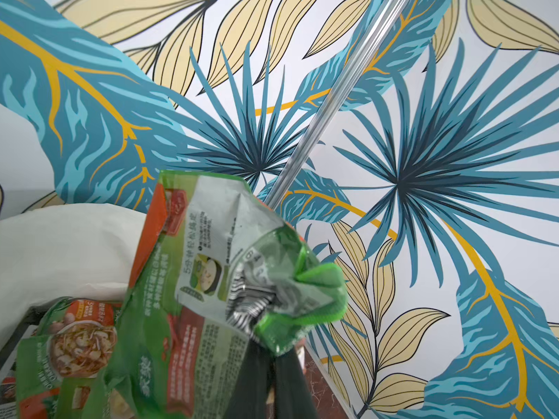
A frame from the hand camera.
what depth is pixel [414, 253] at Maybe 529 mm.
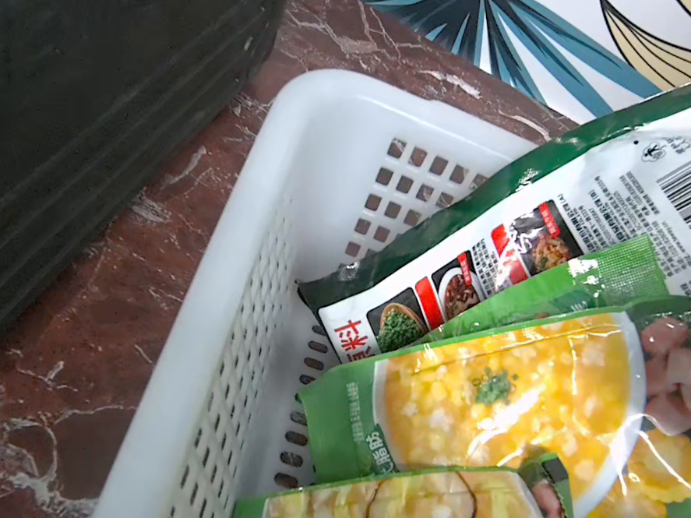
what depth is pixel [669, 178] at Maybe 214 mm.
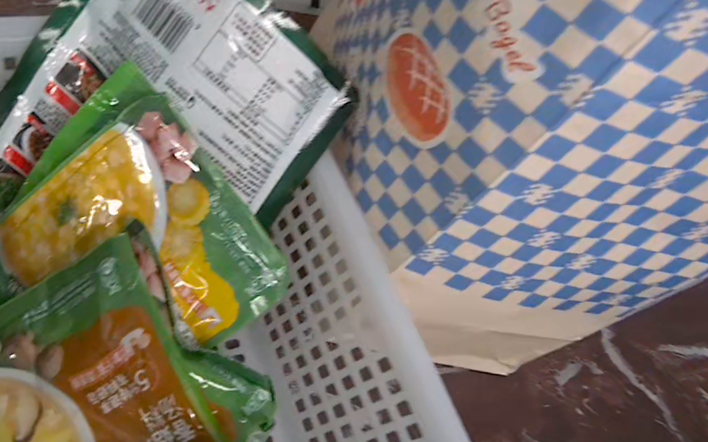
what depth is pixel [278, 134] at Maybe 306 mm.
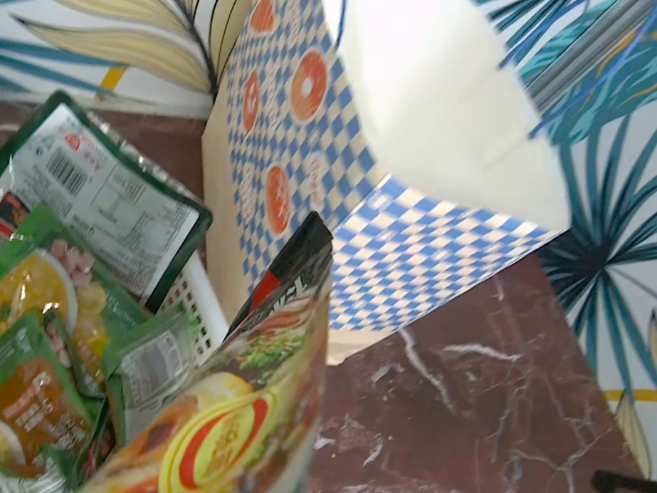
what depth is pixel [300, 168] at Maybe 348 mm.
